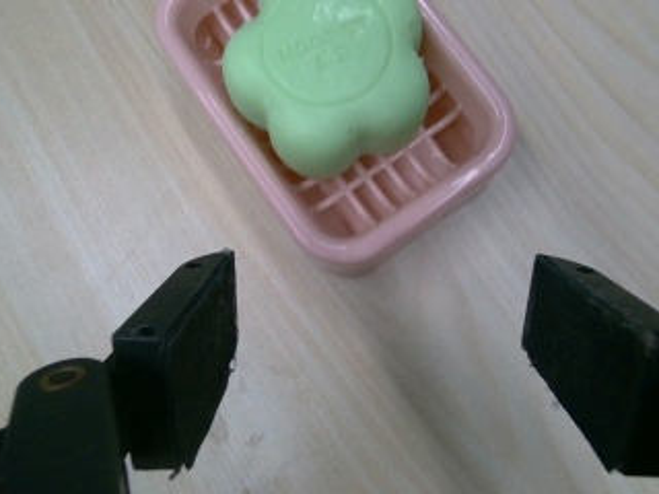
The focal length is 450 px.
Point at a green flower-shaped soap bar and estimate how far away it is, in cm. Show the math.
Pixel: (324, 71)
Opposite edges: (227, 88), (427, 88)
Apparent span = 427 - 227 = 200 px
True span ~ 6.0 cm
Depth = focal length * true span / apparent span = 450 * 6.0 / 200 = 13.5 cm
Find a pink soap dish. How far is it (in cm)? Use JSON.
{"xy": [351, 215], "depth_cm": 16.2}
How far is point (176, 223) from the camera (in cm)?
17.8
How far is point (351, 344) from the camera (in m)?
0.17
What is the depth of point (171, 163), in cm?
18.1
